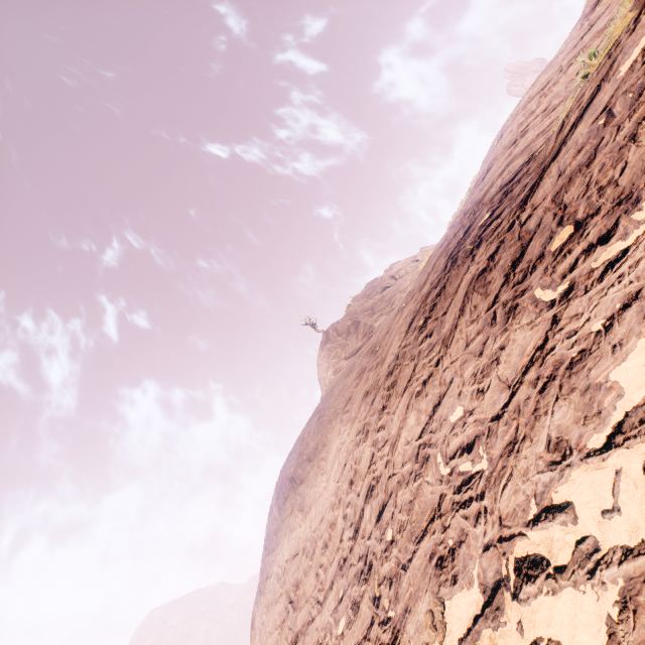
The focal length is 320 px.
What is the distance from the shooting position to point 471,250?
24.7 feet

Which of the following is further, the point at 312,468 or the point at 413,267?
the point at 413,267

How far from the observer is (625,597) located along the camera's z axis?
5.39 feet

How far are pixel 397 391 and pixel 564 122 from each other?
681 cm

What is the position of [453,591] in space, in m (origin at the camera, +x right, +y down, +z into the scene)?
(1.42, 2.93, 3.52)

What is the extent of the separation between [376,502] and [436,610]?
459 centimetres

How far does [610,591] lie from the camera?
1.72 m

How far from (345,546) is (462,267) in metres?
8.66

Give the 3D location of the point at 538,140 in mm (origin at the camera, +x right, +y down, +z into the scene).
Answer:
(5305, -4464, 7914)

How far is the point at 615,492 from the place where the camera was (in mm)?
2023

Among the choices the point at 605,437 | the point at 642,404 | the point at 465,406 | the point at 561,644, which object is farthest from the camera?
the point at 465,406

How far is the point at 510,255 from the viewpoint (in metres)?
5.53

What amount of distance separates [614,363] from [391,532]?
18.0 ft

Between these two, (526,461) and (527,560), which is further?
(526,461)

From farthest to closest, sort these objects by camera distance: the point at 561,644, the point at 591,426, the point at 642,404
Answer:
the point at 591,426, the point at 642,404, the point at 561,644

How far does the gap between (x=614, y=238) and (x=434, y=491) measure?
4.14 meters

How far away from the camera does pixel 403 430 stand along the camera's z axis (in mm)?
7652

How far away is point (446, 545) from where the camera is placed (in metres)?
4.04

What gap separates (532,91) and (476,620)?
1362 cm

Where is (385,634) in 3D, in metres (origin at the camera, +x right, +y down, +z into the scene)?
(0.98, 4.83, 5.00)

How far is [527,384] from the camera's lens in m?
3.73

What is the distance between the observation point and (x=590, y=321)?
122 inches

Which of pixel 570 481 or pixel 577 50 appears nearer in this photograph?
pixel 570 481
